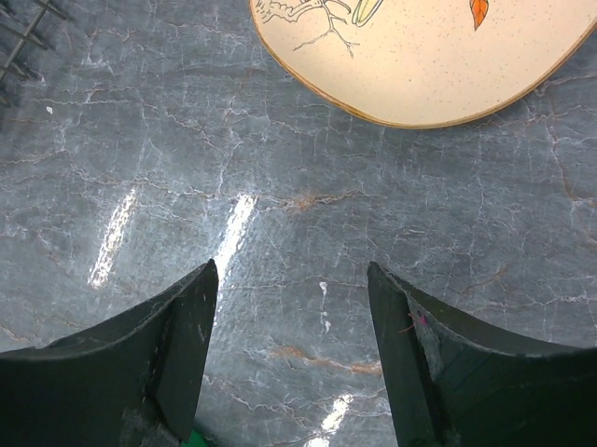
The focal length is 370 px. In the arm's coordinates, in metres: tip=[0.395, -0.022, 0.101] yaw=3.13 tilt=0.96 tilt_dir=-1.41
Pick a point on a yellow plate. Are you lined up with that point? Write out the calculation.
Yellow plate: pixel (420, 64)
Spot straight below the gripper: (326, 265)
Offset right in the picture ≈ 0.060 m
Offset up in the picture ≈ 0.118 m
Picture right, in the arm's axes = (cos(yaw), sin(yaw)) = (cos(3.13), sin(3.13)) = (-1.000, 0.012)
Picture up, in the arm's axes = (-sin(yaw), cos(yaw)) = (-0.012, -1.000)
Move = offset right × picture right + offset up × picture up = 0.060 × (-1.000, 0.012) + 0.118 × (-0.012, -1.000) = (-0.061, -0.117) m
Goal = tip + move = (0.395, -0.022) + (-0.061, -0.117) = (0.334, -0.139) m
Distance to move = √((-0.061)² + (-0.117)²) = 0.132 m
Lined up (within 0.02 m)? 0.132 ≥ 0.02, so no
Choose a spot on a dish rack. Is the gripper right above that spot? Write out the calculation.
Dish rack: pixel (23, 30)
Spot straight below the gripper: (326, 265)
Offset right in the picture ≈ -0.256 m
Offset up in the picture ≈ 0.200 m
Picture right, in the arm's axes = (cos(yaw), sin(yaw)) = (cos(3.13), sin(3.13)) = (-1.000, 0.012)
Picture up, in the arm's axes = (-sin(yaw), cos(yaw)) = (-0.012, -1.000)
Move = offset right × picture right + offset up × picture up = -0.256 × (-1.000, 0.012) + 0.200 × (-0.012, -1.000) = (0.254, -0.203) m
Goal = tip + move = (0.395, -0.022) + (0.254, -0.203) = (0.649, -0.225) m
Distance to move = √(0.254² + (-0.203)²) = 0.325 m
Lined up (within 0.02 m)? 0.325 ≥ 0.02, so no
